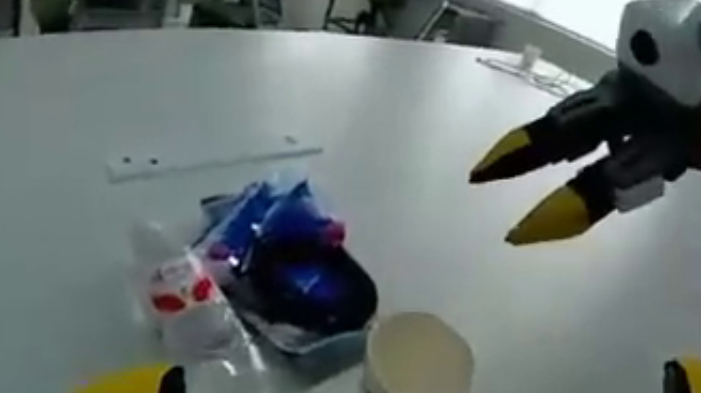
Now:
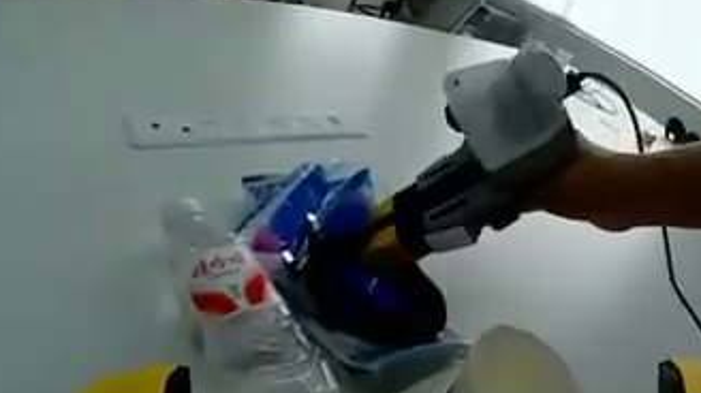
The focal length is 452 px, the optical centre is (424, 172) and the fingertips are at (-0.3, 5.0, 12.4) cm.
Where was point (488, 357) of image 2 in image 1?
[386, 338]
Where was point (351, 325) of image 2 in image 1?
[290, 317]
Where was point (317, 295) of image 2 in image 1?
[262, 294]
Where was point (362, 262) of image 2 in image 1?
[301, 264]
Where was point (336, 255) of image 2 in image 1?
[277, 257]
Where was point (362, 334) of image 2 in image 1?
[300, 323]
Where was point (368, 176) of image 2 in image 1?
[307, 187]
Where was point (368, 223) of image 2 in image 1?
[308, 228]
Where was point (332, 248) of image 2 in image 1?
[273, 252]
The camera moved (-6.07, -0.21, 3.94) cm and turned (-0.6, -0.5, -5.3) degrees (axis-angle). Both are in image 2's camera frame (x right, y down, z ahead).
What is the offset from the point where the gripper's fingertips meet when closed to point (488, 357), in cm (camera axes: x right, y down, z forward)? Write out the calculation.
Same point in image 1: (386, 338)
Lens distortion: small
Without the rotation = (386, 338) rotated by (0.6, 0.5, 5.3) degrees = (375, 329)
Parallax in x = 375 - 488 = -113 px
Pixels from centre = 375 - 424 = -49 px
Depth = (focal length · move right - pixels from centre · move ahead) / parallax = (452 · (-6.07) - (-49) · 3.94) / (-113) = (-2743.64 - (-193.06)) / (-113) = -2550.58 / (-113) = 22.6 cm
Right of the camera ≈ 3.4 cm
Down from the camera ≈ 9.9 cm
Offset = (right, down, depth) - fingertips = (3.4, 9.9, 22.6) - (-0.3, 5.0, 12.4) = (3.7, 4.9, 10.2) cm
Between the fingers? no
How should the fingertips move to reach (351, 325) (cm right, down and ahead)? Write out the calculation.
Same point in image 1: (290, 317)
Lens distortion: too large to triangulate
Estimated depth ≈ 27.4 cm
Right of the camera ≈ -4.7 cm
Down from the camera ≈ 9.7 cm
Offset = (right, down, depth) - fingertips = (-4.7, 9.7, 27.4) - (-0.3, 5.0, 12.4) = (-4.4, 4.7, 15.0) cm
Between the fingers? no
